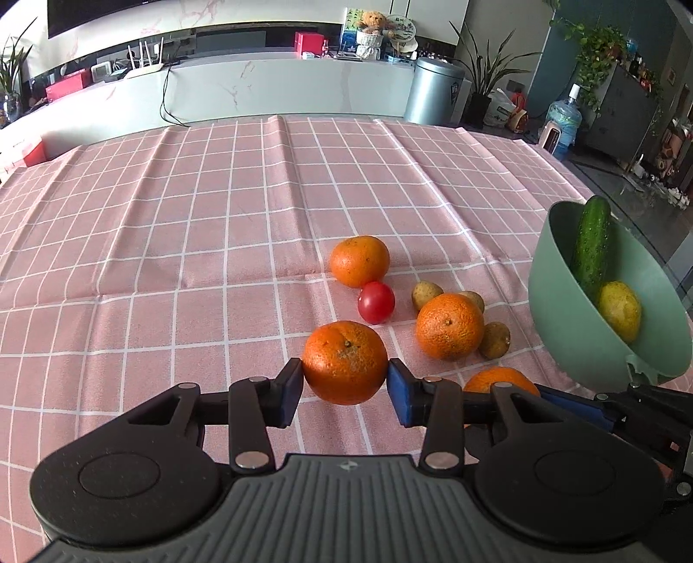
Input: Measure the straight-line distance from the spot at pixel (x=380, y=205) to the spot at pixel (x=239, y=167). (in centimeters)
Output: That's roughly 17.1 cm.
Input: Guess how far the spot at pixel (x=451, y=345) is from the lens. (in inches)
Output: About 7.7 in.
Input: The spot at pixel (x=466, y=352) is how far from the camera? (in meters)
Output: 0.196 m from the camera.
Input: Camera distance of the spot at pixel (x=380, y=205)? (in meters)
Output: It's roughly 0.328 m from the lens.
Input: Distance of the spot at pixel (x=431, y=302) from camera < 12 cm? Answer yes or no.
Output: No
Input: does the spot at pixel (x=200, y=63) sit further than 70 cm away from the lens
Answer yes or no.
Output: Yes
